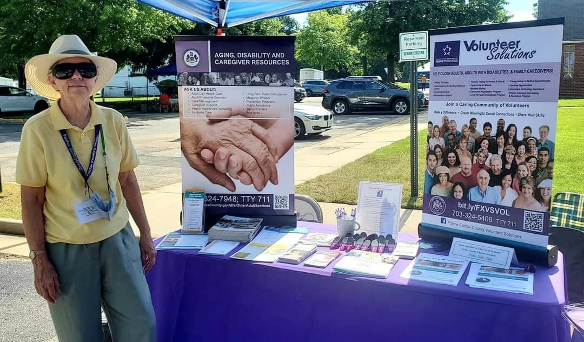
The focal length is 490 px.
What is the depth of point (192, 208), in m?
3.439
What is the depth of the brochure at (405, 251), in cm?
294.5
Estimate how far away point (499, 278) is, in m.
2.469
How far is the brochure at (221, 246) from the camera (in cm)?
308.2
